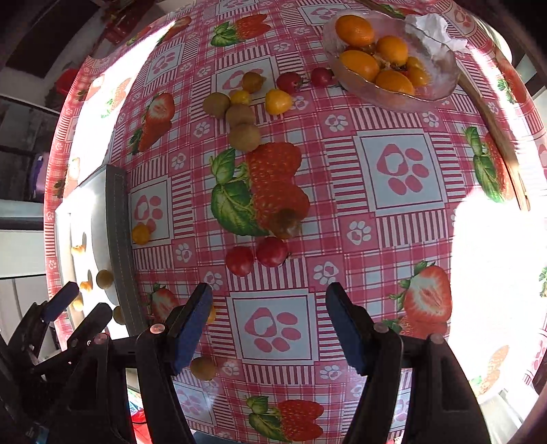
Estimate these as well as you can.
Q1. Given the point at <199, 179> and the point at <326, 160>, return the one farther from the camera.
A1. Farther: the point at <199, 179>

Q2. Given the point at <243, 216> and the point at <135, 263>, return the one farther from the camera.
A2. Farther: the point at <135, 263>

Q3. Given the point at <407, 206> and the point at <140, 267>, return the one farther from the camera.
A3. Farther: the point at <140, 267>

